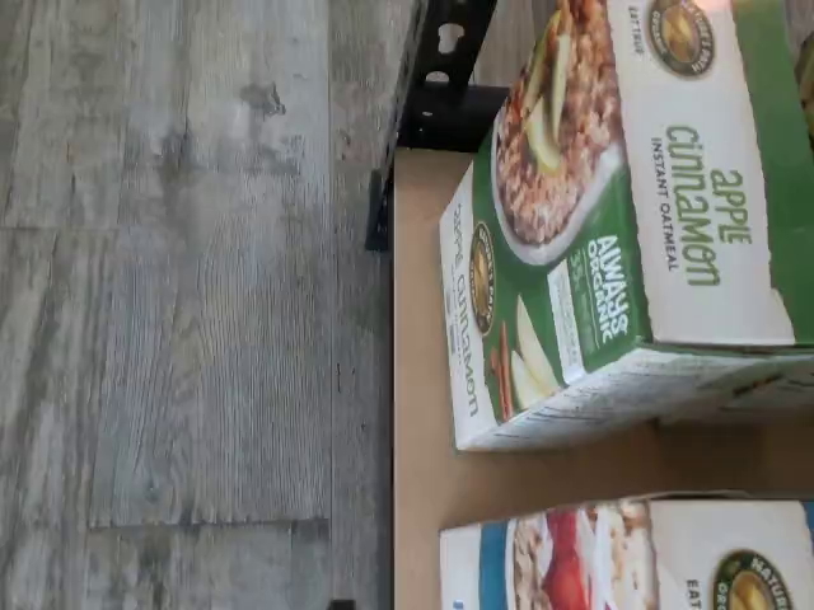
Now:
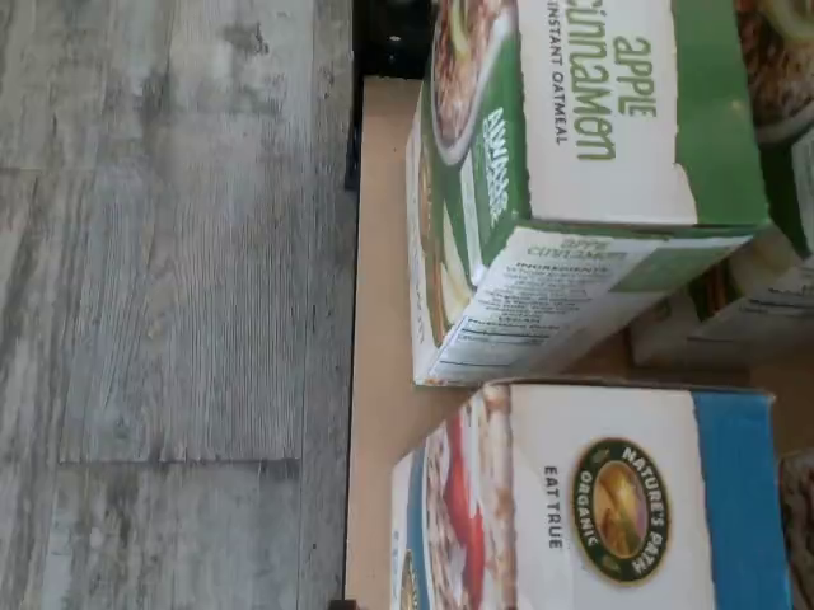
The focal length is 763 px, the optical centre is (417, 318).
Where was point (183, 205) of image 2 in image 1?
[206, 264]
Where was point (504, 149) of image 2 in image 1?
[620, 274]
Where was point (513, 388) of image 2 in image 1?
[652, 505]
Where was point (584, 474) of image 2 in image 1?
[720, 586]
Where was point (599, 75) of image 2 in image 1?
[700, 206]
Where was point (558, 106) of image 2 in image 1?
[668, 235]
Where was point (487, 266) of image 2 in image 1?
[589, 372]
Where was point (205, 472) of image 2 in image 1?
[236, 533]
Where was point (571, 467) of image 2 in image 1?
[709, 579]
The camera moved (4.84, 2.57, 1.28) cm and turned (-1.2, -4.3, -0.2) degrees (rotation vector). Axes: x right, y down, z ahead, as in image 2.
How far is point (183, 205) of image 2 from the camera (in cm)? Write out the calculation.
In image 1: (206, 264)
Lens distortion: small
Without the rotation = (206, 264) rotated by (1.2, 4.3, 0.2) degrees = (266, 248)
Parallax in x = 266 - 183 = 83 px
Pixels from centre = 266 - 417 = -151 px
Depth = (focal length * move right - pixels from centre * move ahead) / parallax = (763 * 4.84 - (-151) * 1.28) / 83 = (3692.92 - (-193.28)) / 83 = 3886.2 / 83 = 46.8 cm
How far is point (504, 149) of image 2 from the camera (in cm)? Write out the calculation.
In image 1: (620, 274)
Lens distortion: small
Without the rotation = (620, 274) rotated by (1.2, 4.3, 0.2) degrees = (683, 258)
Parallax in x = 683 - 504 = 179 px
Pixels from centre = 683 - 417 = 266 px
Depth = (focal length * move right - pixels from centre * move ahead) / parallax = (763 * 4.84 - 266 * 1.28) / 179 = (3692.92 - 340.48) / 179 = 3352.44 / 179 = 18.7 cm
